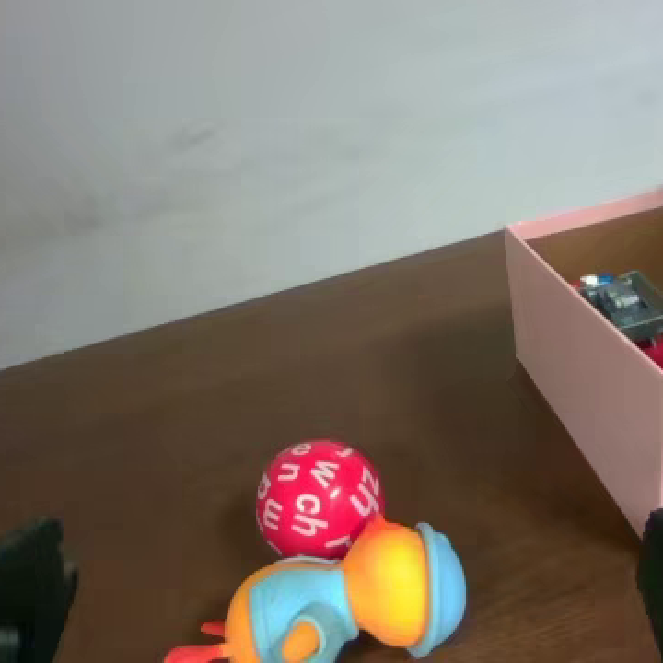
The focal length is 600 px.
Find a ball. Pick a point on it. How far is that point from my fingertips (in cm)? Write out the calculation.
Where the fingertips would meet: at (355, 544), depth ≈ 9.5 cm
Ball: at (319, 496), depth ≈ 28.8 cm
Ahead = object depth - fingertip depth = 28.8 - 9.5 = 19.3 cm
Right of the fingertips ≈ -1.9 cm
Down from the fingertips ≈ 4.5 cm
Straight-line distance = √(ahead² + right² + down²) = √(19.3² + (-1.9)² + 4.5²) = 19.9 cm
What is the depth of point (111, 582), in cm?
33.7
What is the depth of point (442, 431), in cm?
38.5
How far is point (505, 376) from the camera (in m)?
0.42
